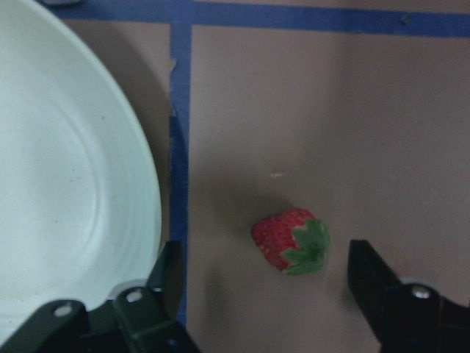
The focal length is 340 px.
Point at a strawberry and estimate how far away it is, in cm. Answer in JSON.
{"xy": [292, 239], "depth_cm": 15.6}
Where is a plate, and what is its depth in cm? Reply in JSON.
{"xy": [81, 211], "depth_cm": 17.5}
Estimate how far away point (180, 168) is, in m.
0.173
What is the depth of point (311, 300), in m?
0.197
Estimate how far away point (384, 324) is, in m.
0.111
